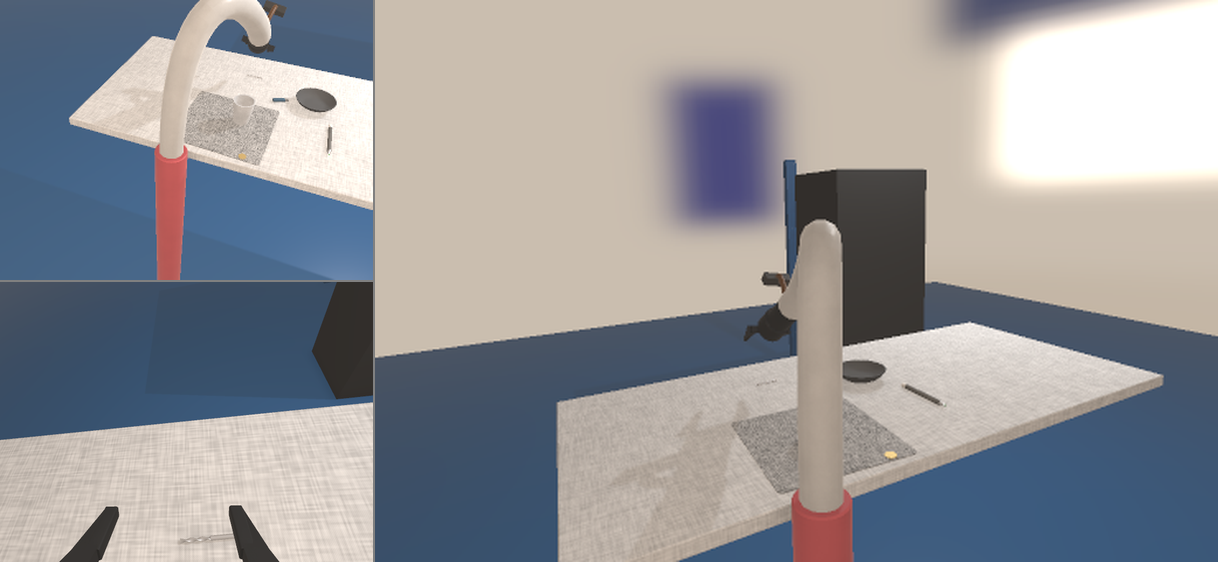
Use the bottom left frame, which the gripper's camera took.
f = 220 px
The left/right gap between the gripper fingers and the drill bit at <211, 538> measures 1.3in right.
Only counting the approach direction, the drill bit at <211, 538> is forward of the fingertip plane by 2.4in.
